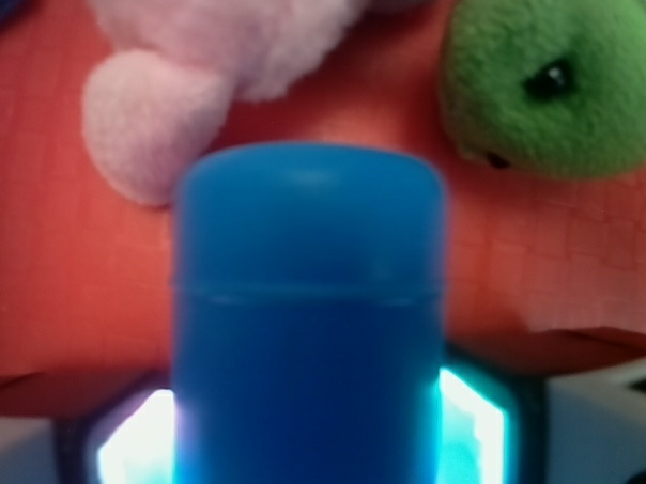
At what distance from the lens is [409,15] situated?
6.4cm

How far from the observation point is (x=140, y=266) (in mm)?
60

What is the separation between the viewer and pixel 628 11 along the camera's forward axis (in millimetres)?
33

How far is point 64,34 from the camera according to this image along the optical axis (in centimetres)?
5.9

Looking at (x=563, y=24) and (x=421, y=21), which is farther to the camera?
(x=421, y=21)

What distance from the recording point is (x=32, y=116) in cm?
5.8

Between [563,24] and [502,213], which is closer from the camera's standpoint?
[563,24]

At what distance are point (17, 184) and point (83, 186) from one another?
1.3 cm

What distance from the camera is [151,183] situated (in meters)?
0.048

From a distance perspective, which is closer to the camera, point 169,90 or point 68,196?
point 169,90

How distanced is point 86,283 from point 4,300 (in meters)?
0.017

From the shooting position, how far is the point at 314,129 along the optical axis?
0.204ft

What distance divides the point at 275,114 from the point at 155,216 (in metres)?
0.028

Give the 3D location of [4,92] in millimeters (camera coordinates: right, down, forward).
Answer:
(-59, -28, 57)

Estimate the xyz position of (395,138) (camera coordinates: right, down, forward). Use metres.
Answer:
(0.013, -0.019, 0.064)

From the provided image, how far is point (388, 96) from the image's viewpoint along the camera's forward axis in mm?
64

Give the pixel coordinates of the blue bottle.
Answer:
(308, 328)
